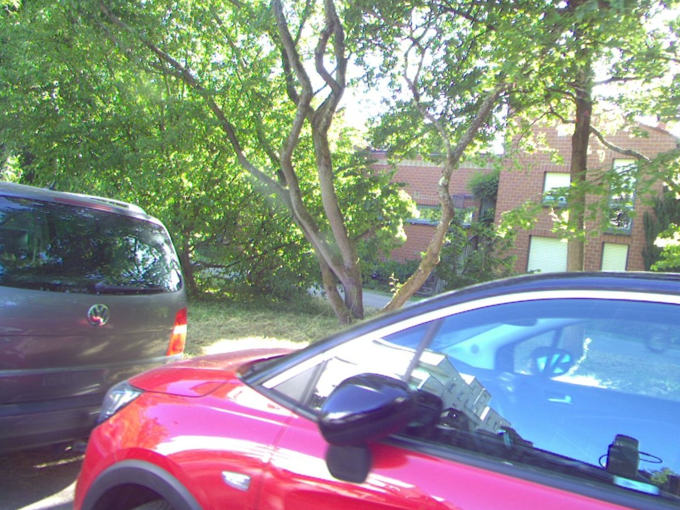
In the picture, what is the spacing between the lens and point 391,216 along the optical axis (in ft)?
35.4

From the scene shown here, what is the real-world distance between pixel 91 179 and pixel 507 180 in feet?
48.9

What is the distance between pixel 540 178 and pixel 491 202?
233 cm

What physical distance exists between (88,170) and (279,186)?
9.42 feet

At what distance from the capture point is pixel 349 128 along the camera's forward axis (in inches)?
574

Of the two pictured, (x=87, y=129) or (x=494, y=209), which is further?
(x=494, y=209)

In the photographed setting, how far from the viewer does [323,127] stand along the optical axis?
8.38m

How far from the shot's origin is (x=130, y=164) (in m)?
8.53

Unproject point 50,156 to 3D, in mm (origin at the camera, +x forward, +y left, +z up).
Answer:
(8825, 4394, 1451)

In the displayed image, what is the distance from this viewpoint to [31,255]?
302 centimetres

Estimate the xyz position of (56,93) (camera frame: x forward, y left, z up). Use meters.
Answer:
(8.53, 4.16, 2.30)

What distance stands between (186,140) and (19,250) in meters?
6.64

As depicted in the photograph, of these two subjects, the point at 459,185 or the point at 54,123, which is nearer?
the point at 54,123

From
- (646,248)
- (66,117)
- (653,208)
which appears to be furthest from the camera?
(646,248)

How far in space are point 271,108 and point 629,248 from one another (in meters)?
13.6

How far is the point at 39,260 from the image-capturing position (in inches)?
119

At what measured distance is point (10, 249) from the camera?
289 cm

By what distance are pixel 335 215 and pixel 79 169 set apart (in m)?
3.88

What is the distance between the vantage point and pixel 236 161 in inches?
379

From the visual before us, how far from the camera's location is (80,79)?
10.1m

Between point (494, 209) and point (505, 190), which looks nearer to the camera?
point (505, 190)

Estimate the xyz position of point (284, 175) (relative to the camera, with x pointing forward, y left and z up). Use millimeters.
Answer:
(9749, 935, 1354)

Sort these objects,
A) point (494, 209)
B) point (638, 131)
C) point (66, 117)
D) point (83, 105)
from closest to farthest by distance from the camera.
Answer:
point (638, 131), point (66, 117), point (83, 105), point (494, 209)
